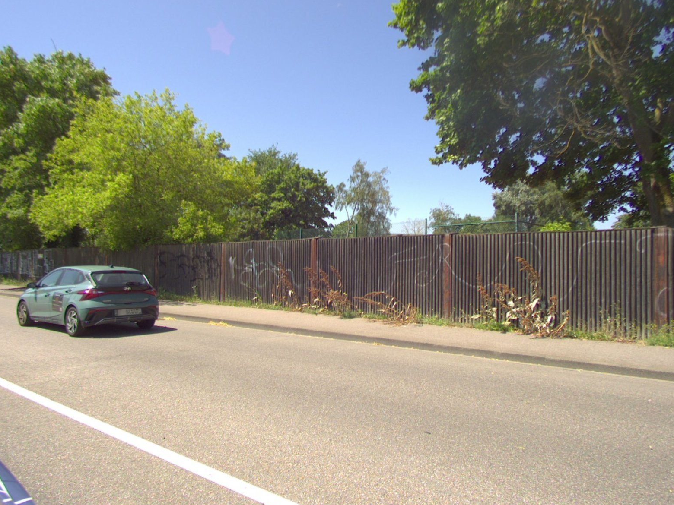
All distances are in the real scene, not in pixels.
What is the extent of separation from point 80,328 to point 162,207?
853cm

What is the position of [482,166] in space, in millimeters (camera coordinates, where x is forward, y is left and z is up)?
(17044, -5725, 3300)

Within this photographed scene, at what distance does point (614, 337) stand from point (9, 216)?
2231 cm

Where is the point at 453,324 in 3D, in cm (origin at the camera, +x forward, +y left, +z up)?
(967, -259, -157)

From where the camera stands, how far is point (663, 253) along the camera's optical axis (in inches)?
309

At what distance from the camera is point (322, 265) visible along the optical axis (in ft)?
40.0

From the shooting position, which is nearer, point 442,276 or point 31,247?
point 442,276

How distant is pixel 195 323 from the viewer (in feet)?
37.5

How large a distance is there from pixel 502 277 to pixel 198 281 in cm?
1052

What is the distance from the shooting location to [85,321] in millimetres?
8365

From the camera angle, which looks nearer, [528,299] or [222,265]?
[528,299]

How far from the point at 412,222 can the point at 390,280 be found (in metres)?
5.27

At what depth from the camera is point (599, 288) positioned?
27.7ft

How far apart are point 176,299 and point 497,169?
1315cm

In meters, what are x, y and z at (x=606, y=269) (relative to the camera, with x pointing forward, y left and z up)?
(8.35, -5.17, -0.32)

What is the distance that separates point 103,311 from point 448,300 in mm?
7267

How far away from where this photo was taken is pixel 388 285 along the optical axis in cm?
1099

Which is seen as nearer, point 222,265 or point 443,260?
point 443,260

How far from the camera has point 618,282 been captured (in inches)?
326

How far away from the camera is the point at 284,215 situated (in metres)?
68.0

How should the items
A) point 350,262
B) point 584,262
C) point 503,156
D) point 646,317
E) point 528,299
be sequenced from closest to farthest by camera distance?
point 646,317
point 584,262
point 528,299
point 350,262
point 503,156

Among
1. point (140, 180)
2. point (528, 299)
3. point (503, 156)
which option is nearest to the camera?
point (528, 299)

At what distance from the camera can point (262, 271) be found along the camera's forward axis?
44.6 feet
